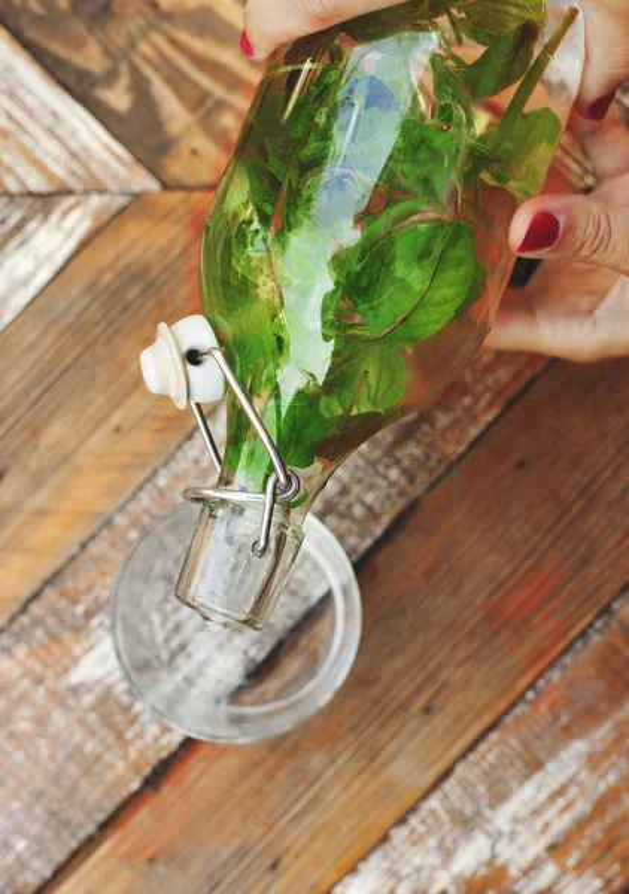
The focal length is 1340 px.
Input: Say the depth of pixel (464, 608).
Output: The camera is 50.0 centimetres from pixel (464, 608).
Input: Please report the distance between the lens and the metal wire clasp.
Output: Roughly 32.4 centimetres from the viewpoint.
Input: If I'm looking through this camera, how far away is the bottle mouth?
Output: Depth: 33.4 centimetres.
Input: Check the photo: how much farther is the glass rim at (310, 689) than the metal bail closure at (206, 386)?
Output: by 15.4 centimetres
